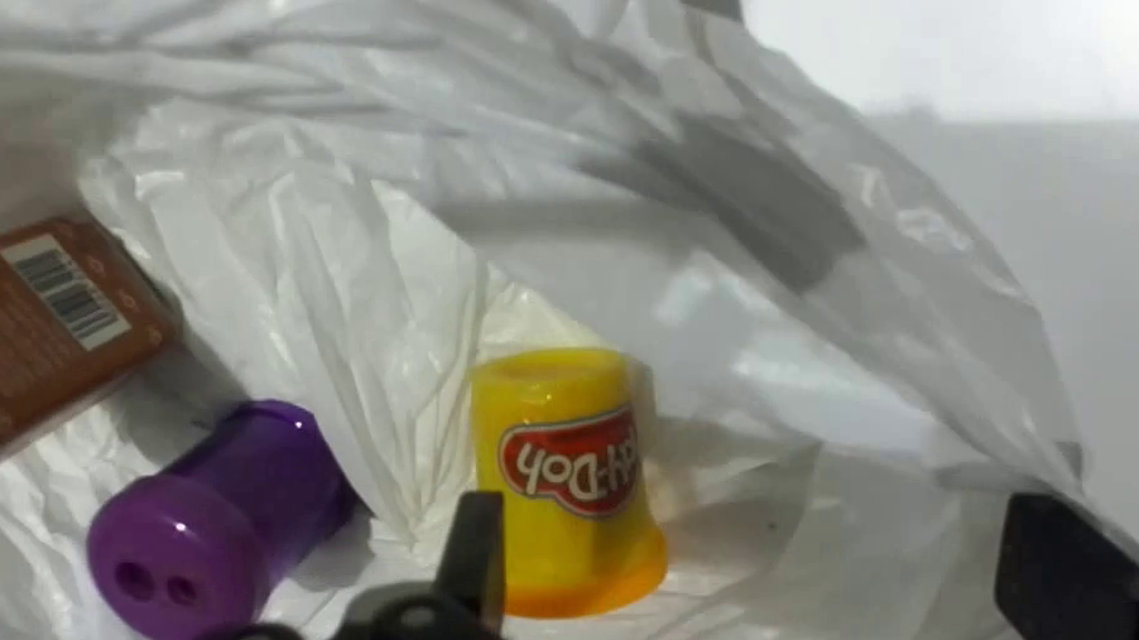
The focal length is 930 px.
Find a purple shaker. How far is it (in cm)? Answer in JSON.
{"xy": [208, 528], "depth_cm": 21.2}
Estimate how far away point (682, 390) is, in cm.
22.3
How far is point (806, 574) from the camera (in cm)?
23.5
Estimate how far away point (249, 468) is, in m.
0.235
